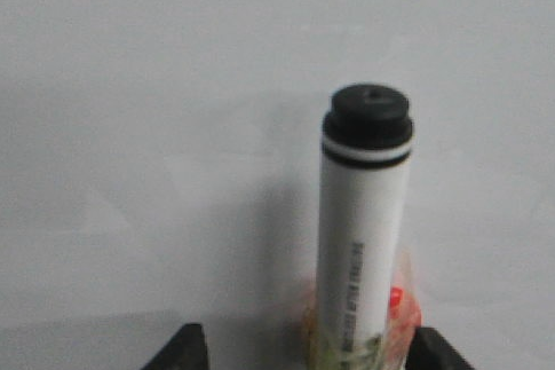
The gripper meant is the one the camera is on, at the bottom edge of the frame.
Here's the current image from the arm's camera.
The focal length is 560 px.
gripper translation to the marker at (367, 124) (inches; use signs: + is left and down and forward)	(+0, -2, +0)
